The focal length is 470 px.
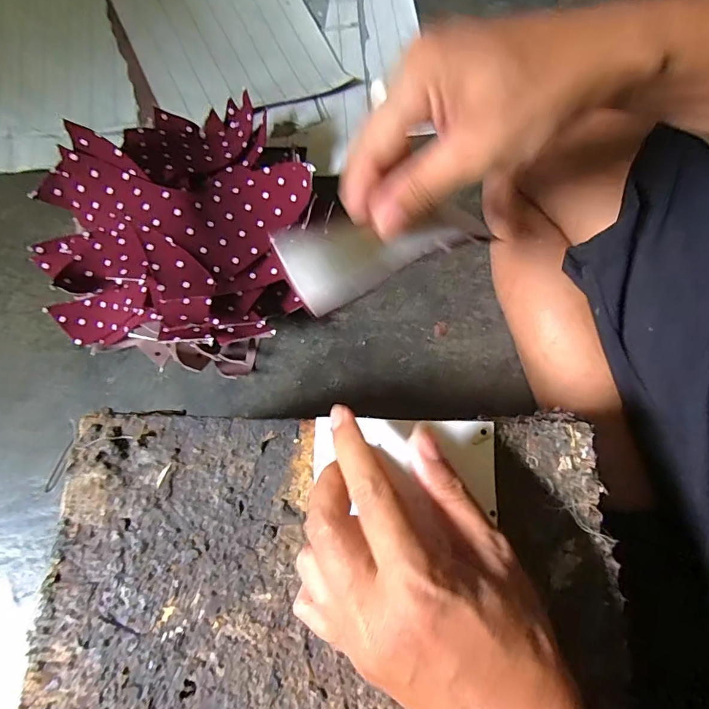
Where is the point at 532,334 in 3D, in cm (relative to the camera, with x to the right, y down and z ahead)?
(14.3, -1.6, 37.3)

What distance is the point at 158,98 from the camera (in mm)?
539

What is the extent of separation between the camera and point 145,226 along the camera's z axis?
379mm

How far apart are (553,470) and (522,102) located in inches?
7.42

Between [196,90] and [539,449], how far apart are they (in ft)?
1.75

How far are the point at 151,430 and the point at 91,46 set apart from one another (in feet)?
1.77

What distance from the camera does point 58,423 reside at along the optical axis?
1.462ft

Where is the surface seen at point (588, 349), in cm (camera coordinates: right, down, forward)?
(17.7, -0.4, 35.1)

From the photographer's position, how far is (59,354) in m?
0.47

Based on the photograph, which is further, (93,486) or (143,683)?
(93,486)

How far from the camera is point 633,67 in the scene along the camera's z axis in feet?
0.67

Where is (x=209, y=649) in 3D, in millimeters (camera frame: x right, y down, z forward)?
(-74, 152, 241)

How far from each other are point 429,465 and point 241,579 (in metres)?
0.12

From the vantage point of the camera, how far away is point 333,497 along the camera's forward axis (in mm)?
222

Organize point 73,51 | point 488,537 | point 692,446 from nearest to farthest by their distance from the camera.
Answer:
point 488,537 < point 692,446 < point 73,51

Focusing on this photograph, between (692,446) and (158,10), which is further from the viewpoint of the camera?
(158,10)

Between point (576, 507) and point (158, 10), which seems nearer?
point (576, 507)

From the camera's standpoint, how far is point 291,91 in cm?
53.9

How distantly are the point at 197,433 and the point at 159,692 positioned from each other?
0.13 metres

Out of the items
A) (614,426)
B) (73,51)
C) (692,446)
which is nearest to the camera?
(692,446)

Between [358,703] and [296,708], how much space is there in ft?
0.10

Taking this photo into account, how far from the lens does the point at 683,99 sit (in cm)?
23.0

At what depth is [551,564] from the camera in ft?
0.80
